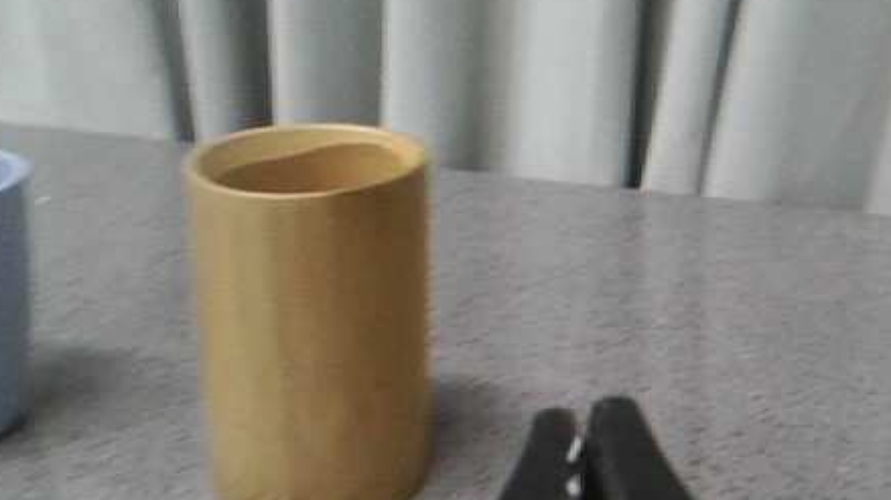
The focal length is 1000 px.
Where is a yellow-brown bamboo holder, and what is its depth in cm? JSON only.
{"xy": [309, 214], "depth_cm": 30.9}
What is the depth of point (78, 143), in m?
0.75
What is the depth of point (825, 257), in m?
0.61
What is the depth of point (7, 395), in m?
0.40
